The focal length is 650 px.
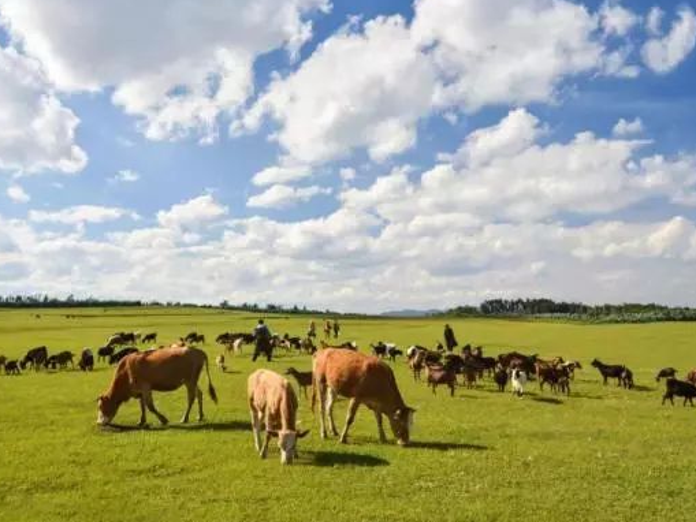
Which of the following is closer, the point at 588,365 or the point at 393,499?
the point at 393,499

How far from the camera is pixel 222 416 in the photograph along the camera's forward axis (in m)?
20.6

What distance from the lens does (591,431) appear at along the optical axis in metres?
18.9

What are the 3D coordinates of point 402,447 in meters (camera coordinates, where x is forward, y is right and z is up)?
(16.25, 1.36, -4.64)

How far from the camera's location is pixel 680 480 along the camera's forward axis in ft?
44.9

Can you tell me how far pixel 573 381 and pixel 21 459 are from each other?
83.1 ft

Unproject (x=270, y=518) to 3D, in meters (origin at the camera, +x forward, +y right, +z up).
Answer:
(11.19, -1.33, -4.40)

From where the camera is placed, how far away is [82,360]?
1416 inches

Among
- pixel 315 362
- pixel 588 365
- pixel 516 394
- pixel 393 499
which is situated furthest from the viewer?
pixel 588 365

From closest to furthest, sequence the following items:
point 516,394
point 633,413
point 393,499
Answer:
point 393,499 → point 633,413 → point 516,394

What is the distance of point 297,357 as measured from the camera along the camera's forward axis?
4194cm

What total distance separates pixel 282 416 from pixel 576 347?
134 feet

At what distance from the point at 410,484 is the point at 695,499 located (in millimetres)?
5440

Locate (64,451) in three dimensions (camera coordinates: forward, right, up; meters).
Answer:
(15.60, -6.70, -4.53)

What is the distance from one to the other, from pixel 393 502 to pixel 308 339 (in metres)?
33.4

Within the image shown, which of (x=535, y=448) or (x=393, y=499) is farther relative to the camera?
(x=535, y=448)

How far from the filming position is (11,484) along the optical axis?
13041 mm

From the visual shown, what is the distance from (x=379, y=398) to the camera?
17134 millimetres

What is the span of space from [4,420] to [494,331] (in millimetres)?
57573

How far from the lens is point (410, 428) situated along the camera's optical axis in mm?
16787

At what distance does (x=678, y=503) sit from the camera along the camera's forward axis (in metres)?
12.3

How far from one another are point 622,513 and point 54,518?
9.93 m

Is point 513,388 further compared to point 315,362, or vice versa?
point 513,388
